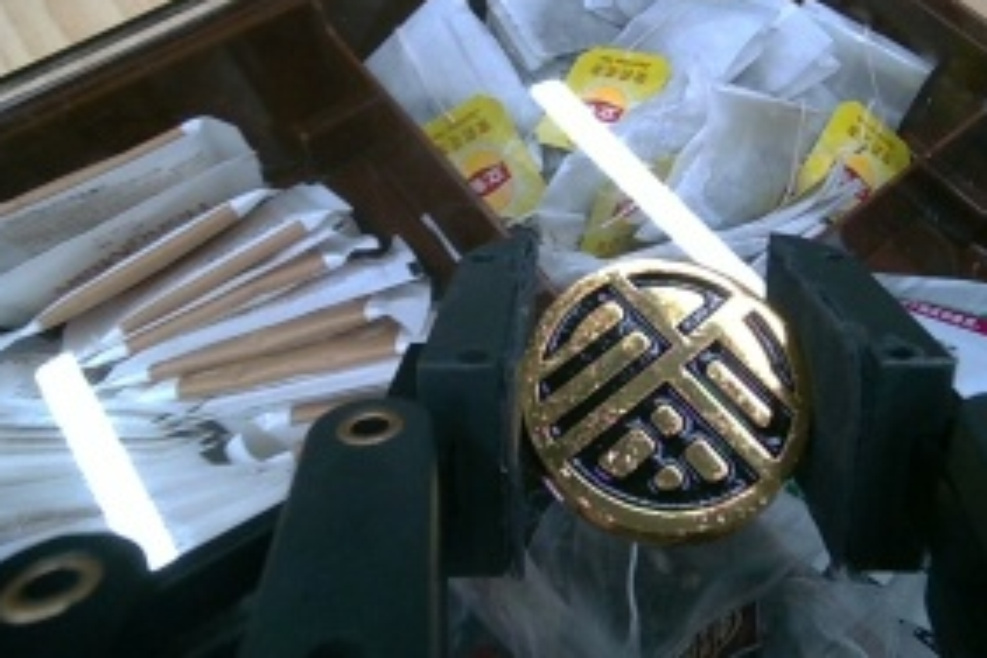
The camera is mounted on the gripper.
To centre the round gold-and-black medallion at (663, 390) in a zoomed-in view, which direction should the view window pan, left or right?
Right

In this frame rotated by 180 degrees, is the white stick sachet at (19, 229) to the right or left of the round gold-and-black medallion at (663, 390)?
Right

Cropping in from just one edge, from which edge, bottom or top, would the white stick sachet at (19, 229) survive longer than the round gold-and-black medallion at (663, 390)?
Bottom

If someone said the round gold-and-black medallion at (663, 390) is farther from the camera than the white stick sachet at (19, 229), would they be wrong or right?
Wrong

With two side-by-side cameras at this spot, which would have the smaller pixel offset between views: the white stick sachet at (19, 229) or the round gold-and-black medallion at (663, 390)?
The white stick sachet

